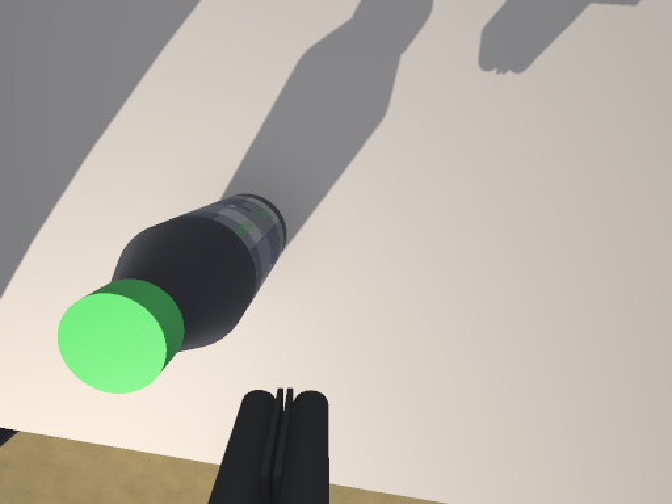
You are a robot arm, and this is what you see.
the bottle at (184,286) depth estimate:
13.3 cm
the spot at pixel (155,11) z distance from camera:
24.2 cm
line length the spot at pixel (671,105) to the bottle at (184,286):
29.5 cm
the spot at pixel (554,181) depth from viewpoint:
26.0 cm
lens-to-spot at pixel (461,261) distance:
27.3 cm
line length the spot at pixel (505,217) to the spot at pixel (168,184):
21.9 cm
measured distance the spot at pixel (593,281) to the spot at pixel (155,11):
32.4 cm
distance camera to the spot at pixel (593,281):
27.5 cm
